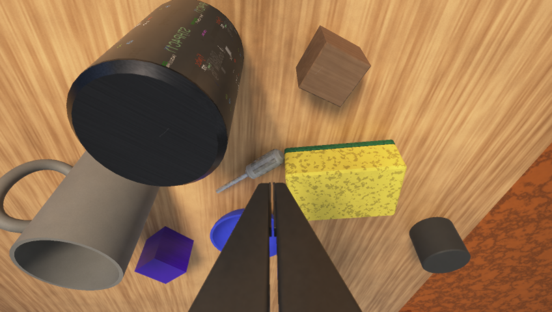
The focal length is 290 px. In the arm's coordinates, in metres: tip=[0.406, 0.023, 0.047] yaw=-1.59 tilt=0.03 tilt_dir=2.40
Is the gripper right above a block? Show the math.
Block: pixel (331, 67)
Where the gripper would land: (273, 78)
Gap right in the picture ≈ 0.039 m
Gap up in the picture ≈ 0.025 m
Picture right, in the arm's axes = (cos(yaw), sin(yaw)) = (cos(-1.59), sin(-1.59)) = (-0.019, -1.000)
Picture up, in the arm's axes = (-sin(yaw), cos(yaw)) = (1.000, -0.019)
Move = gap right × picture right + gap up × picture up = 0.039 × (-0.019, -1.000) + 0.025 × (1.000, -0.019) = (0.024, -0.039) m
New position = tip + move = (0.406, 0.023) + (0.024, -0.039) = (0.430, -0.016) m
Length of the move = √(0.024² + (-0.039)²) = 0.046 m
Lined up (within 0.02 m)? 0.046 ≥ 0.02, so no
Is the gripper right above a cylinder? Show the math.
Cylinder: pixel (439, 246)
Where the gripper would land: (273, 78)
Gap right in the picture ≈ 0.185 m
Gap up in the picture ≈ -0.185 m
Picture right, in the arm's axes = (cos(yaw), sin(yaw)) = (cos(-1.59), sin(-1.59)) = (-0.019, -1.000)
Picture up, in the arm's axes = (-sin(yaw), cos(yaw)) = (1.000, -0.019)
Move = gap right × picture right + gap up × picture up = 0.185 × (-0.019, -1.000) + (-0.185) × (1.000, -0.019) = (-0.189, -0.181) m
New position = tip + move = (0.406, 0.023) + (-0.189, -0.181) = (0.217, -0.158) m
Length of the move = √((-0.189)² + (-0.181)²) = 0.262 m
Lined up (within 0.02 m)? 0.262 ≥ 0.02, so no
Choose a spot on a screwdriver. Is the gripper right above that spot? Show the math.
Screwdriver: pixel (258, 168)
Where the gripper would land: (273, 78)
Gap right in the picture ≈ -0.015 m
Gap up in the picture ≈ -0.085 m
Picture right, in the arm's axes = (cos(yaw), sin(yaw)) = (cos(-1.59), sin(-1.59)) = (-0.019, -1.000)
Picture up, in the arm's axes = (-sin(yaw), cos(yaw)) = (1.000, -0.019)
Move = gap right × picture right + gap up × picture up = -0.015 × (-0.019, -1.000) + (-0.085) × (1.000, -0.019) = (-0.085, 0.017) m
New position = tip + move = (0.406, 0.023) + (-0.085, 0.017) = (0.321, 0.040) m
Length of the move = √((-0.085)² + 0.017²) = 0.087 m
Lined up (within 0.02 m)? 0.087 ≥ 0.02, so no
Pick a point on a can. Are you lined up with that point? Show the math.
Can: pixel (162, 96)
Where the gripper would land: (273, 78)
Gap right in the picture ≈ -0.046 m
Gap up in the picture ≈ 0.045 m (measured parallel to the ground, though from here the point appears below the landing spot)
Picture right, in the arm's axes = (cos(yaw), sin(yaw)) = (cos(-1.59), sin(-1.59)) = (-0.019, -1.000)
Picture up, in the arm's axes = (-sin(yaw), cos(yaw)) = (1.000, -0.019)
Move = gap right × picture right + gap up × picture up = -0.046 × (-0.019, -1.000) + 0.045 × (1.000, -0.019) = (0.046, 0.045) m
New position = tip + move = (0.406, 0.023) + (0.046, 0.045) = (0.452, 0.068) m
Length of the move = √(0.046² + 0.045²) = 0.064 m
Lined up (within 0.02 m)? 0.064 ≥ 0.02, so no
